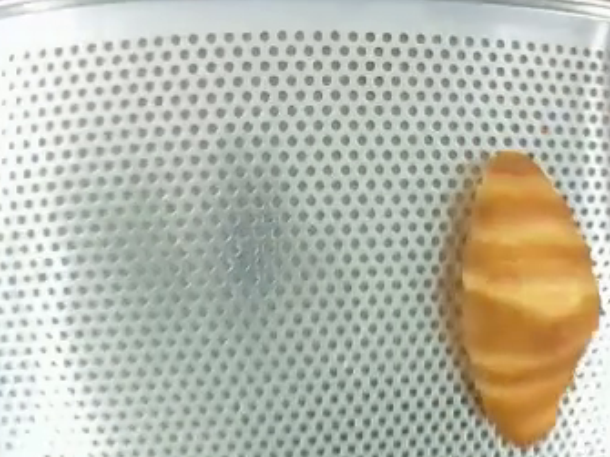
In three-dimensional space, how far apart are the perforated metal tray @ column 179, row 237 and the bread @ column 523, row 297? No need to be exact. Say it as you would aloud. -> six inches
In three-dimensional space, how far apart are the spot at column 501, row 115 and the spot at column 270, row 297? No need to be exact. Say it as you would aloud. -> six inches
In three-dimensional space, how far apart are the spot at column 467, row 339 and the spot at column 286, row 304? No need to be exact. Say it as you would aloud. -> three inches
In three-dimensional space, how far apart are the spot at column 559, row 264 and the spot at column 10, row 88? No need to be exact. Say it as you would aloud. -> eleven inches
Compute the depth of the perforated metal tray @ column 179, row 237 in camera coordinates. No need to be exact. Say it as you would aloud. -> twelve inches
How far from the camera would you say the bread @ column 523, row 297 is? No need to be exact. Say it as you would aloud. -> eleven inches
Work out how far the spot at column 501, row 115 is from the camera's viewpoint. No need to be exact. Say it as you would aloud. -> twelve inches
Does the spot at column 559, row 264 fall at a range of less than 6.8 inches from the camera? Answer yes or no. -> no
